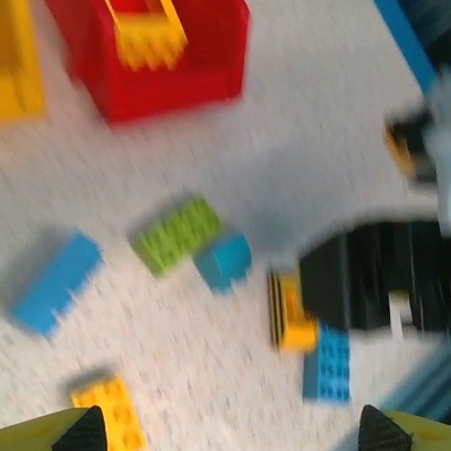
Which side of the frame, right or left, would you cut away to lose the green brick near 193,225 while keeping the blue brick near 62,282? right
If the blue brick near 62,282 tows the green brick near 193,225 behind it, which way is the pair heading in the image, right or left? left
